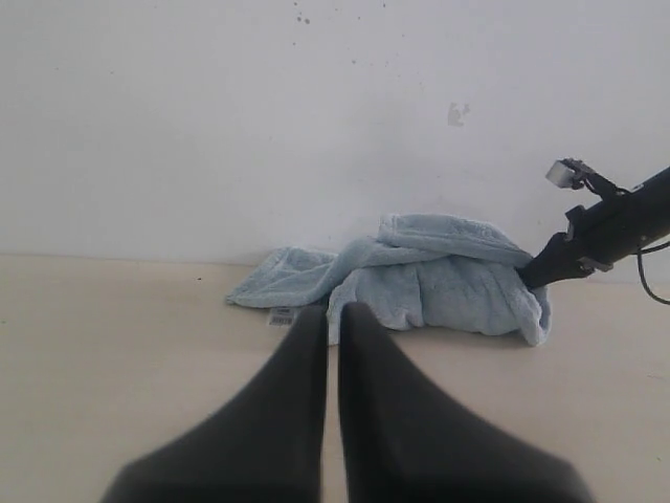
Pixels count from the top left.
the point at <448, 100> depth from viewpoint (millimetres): 623
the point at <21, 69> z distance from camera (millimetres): 565
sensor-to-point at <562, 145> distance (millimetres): 659
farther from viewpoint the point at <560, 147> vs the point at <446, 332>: point at <560, 147>
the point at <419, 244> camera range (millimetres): 553
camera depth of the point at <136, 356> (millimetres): 479
